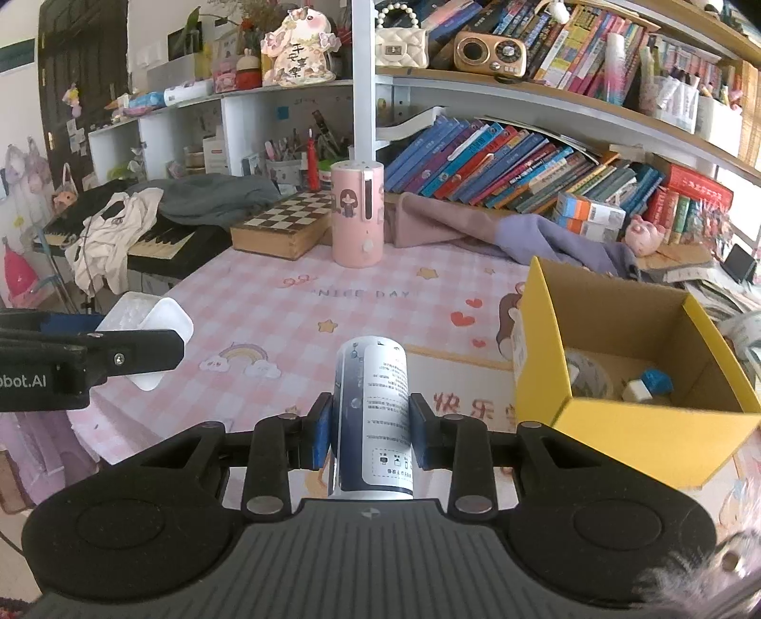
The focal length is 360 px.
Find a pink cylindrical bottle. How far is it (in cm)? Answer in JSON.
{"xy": [357, 181], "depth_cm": 48.9}
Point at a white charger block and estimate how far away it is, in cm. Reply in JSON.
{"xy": [136, 312], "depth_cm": 14.3}
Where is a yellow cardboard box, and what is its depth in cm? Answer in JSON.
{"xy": [632, 327], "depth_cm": 36.1}
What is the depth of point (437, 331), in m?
0.441
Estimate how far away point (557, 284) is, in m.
0.370
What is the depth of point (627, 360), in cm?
38.3
